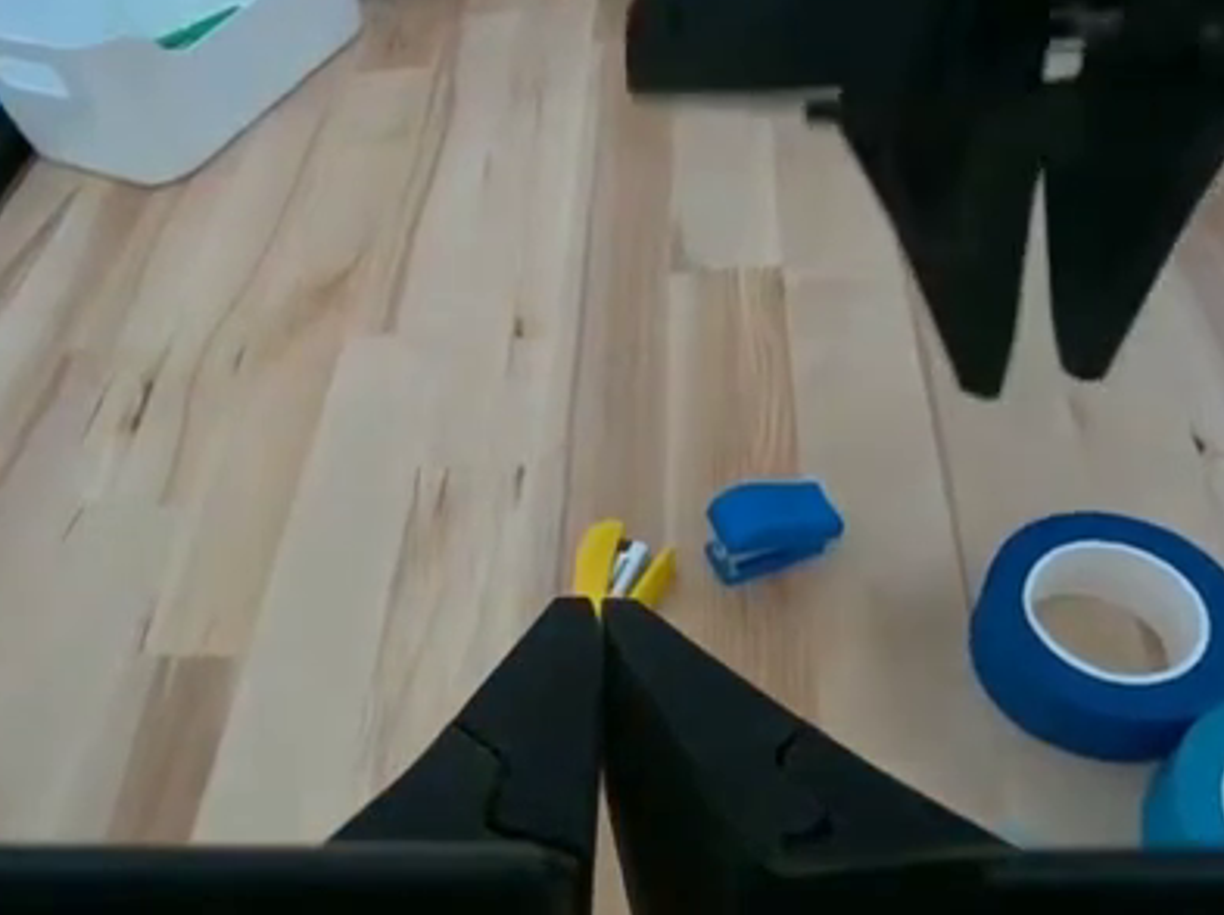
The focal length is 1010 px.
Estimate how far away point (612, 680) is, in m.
0.087
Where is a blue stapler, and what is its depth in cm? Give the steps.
Pixel: (773, 518)
Edge pixels: (709, 545), (826, 501)
Size in the image = √((826 - 709)² + (545 - 501)²) = 125 px
Real size ≈ 3.8 cm
Distance from the camera = focal length × real size / size in the image = 1010 × 3.8 / 125 = 30.7 cm
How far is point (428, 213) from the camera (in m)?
0.465
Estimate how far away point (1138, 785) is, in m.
0.253
